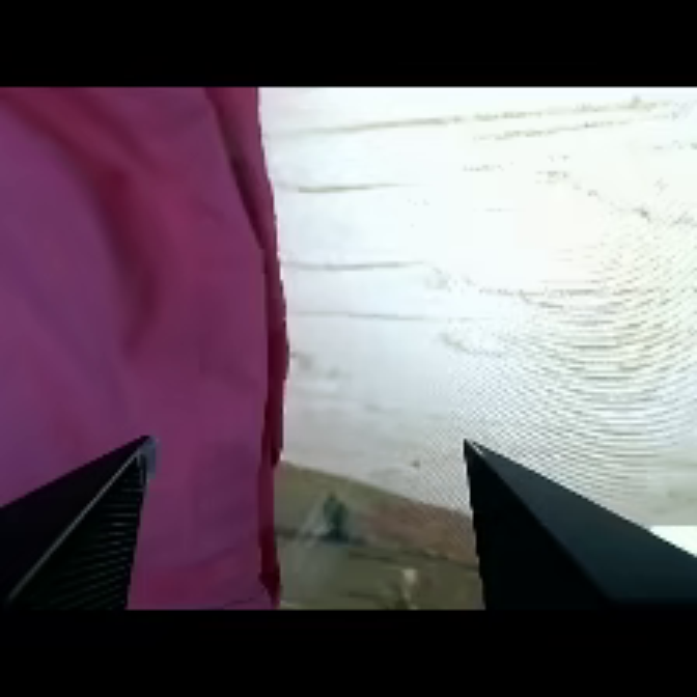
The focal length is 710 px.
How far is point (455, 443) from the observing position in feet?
0.887
